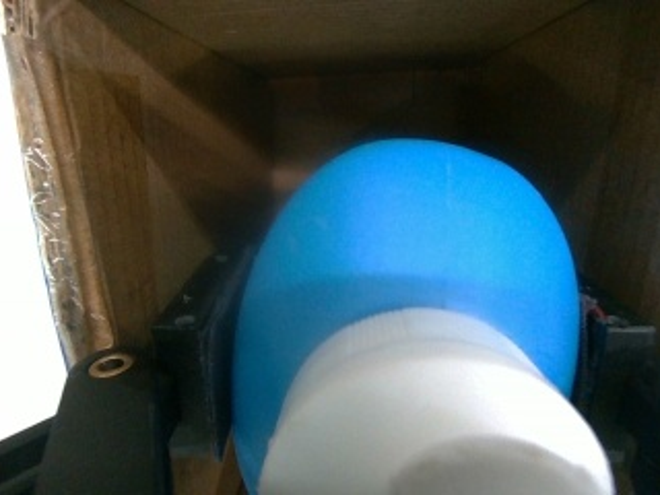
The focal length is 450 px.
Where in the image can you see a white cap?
(434, 413)

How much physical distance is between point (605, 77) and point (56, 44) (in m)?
0.086

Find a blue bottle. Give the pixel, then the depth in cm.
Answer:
[407,248], 6.5 cm

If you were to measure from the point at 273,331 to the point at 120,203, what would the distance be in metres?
0.036

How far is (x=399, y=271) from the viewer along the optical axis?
0.065 m

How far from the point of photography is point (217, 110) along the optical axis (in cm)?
11.8

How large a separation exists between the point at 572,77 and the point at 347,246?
59 mm

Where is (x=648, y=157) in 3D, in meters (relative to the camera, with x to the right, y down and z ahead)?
(0.046, -0.013, 0.064)

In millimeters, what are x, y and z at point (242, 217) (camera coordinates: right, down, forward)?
(-31, -11, 160)

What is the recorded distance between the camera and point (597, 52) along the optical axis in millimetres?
78

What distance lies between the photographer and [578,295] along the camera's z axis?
74mm

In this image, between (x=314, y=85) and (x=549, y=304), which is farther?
(x=314, y=85)

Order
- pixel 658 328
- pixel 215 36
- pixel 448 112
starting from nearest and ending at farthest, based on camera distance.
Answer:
pixel 658 328 → pixel 215 36 → pixel 448 112

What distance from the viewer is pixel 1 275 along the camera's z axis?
26.8cm

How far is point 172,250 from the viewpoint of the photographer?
0.282 ft

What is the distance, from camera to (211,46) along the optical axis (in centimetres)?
10.3

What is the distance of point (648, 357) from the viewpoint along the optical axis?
0.065m

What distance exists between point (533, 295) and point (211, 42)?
0.277 ft

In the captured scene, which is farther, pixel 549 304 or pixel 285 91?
pixel 285 91
